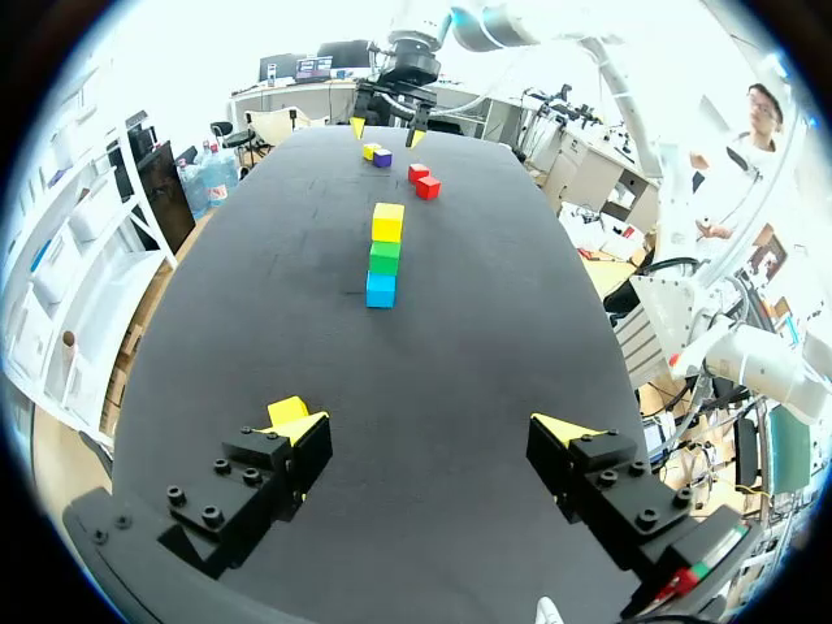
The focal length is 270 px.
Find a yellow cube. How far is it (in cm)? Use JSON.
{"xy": [388, 215], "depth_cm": 26.7}
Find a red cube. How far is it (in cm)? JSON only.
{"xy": [429, 187], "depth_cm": 43.8}
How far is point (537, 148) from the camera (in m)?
2.046
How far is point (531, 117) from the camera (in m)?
2.000
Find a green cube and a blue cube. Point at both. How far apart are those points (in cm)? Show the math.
Green cube: at (385, 254), depth ≈ 27.7 cm
Blue cube: at (380, 285), depth ≈ 29.0 cm
Gap in the image plane ≈ 3.2 cm
Depth gap = 29.0 − 27.7 = 1.3 cm
Total distance = √(gap in the image plane² + depth gap²) = √(3.2² + 1.3²) = 3.5 cm
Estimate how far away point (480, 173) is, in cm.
56.5
